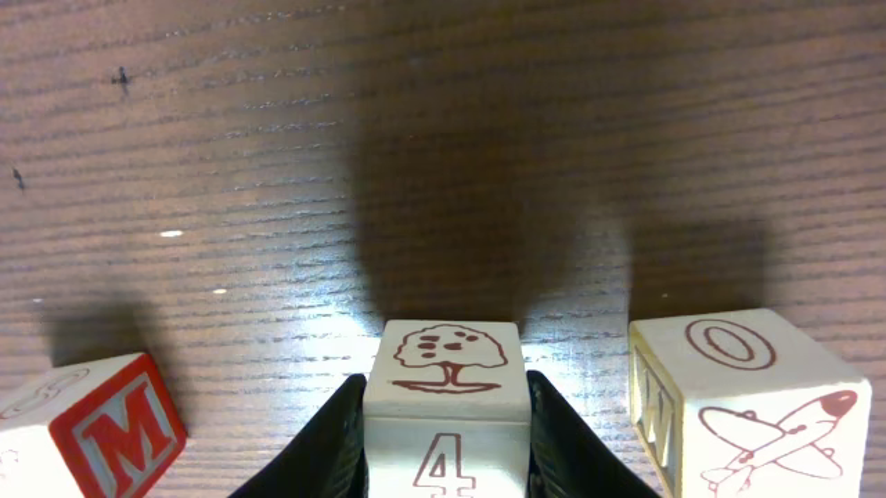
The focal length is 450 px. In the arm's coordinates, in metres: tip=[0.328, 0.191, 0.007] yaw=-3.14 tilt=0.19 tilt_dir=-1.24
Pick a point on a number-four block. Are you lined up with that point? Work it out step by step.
Number-four block: pixel (447, 412)
Spot straight below the gripper: (438, 411)
Offset right in the image ≈ 0.002 m
Offset up in the image ≈ 0.010 m
Image right, in the arm's axes = (cos(yaw), sin(yaw)) = (cos(-3.14), sin(-3.14)) = (-1.000, -0.002)
Image up, in the arm's axes = (-sin(yaw), cos(yaw)) = (0.002, -1.000)
Move = offset right * image right + offset up * image up = 0.002 * (-1.000, -0.002) + 0.010 * (0.002, -1.000) = (-0.002, -0.010) m
New position = tip + move = (0.328, 0.191) + (-0.002, -0.010) = (0.326, 0.181) m
Distance to move = sqrt((-0.002)^2 + (-0.010)^2) = 0.010 m
Lined up (within 0.02 m)? 0.010 < 0.02, so yes
